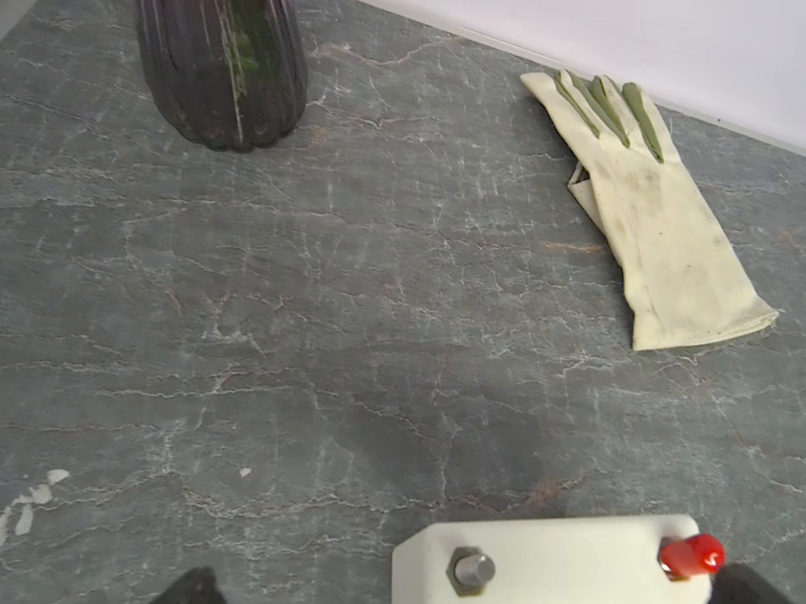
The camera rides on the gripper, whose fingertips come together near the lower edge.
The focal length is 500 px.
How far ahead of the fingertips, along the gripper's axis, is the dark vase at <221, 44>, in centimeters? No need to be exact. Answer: 27 centimeters more.
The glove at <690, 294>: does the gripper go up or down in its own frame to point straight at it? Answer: In the gripper frame, the vertical direction toward the glove at <690, 294> is down.
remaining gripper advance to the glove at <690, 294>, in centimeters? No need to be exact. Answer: 29 centimeters.
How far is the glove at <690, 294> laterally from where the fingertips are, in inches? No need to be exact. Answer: That's 7 inches to the right.
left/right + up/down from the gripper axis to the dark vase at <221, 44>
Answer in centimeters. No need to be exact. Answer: The gripper should go 14 centimeters to the left and 9 centimeters up.
